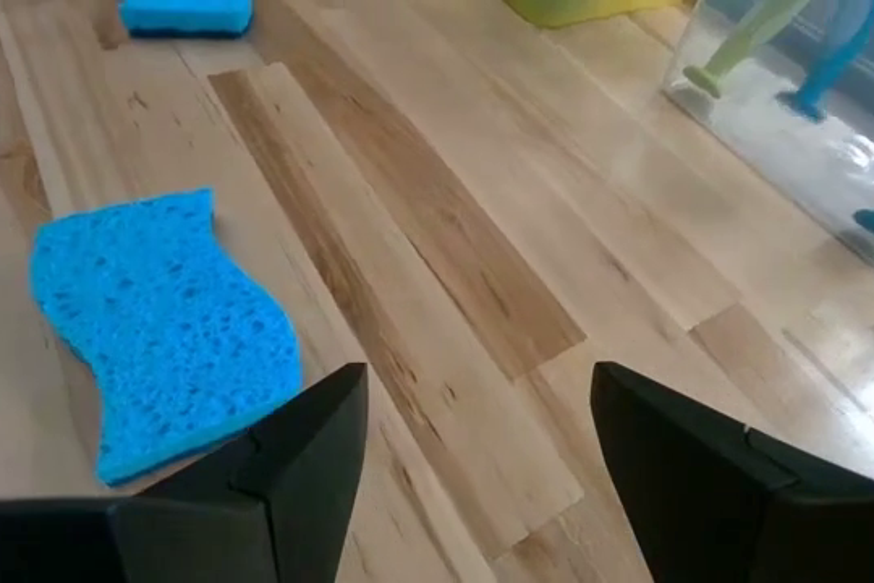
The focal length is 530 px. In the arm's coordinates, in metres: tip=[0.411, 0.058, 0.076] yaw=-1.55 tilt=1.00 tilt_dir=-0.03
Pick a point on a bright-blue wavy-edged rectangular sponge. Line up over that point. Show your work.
Bright-blue wavy-edged rectangular sponge: pixel (162, 324)
Spot straight below the gripper: (448, 498)
Offset right in the image: about -0.103 m
Offset up in the image: about 0.049 m
Image right, in the arm's axes = (cos(yaw), sin(yaw)) = (cos(-1.55), sin(-1.55)) = (0.021, -1.000)
Image up, in the arm's axes = (-sin(yaw), cos(yaw)) = (1.000, 0.021)
Move = offset right * image right + offset up * image up = -0.103 * (0.021, -1.000) + 0.049 * (1.000, 0.021) = (0.047, 0.104) m
Goal = tip + move = (0.411, 0.058) + (0.047, 0.104) = (0.458, 0.162) m
Distance to move = sqrt(0.047^2 + 0.104^2) = 0.114 m
Already lined up (within 0.02 m)? 0.114 >= 0.02, so no
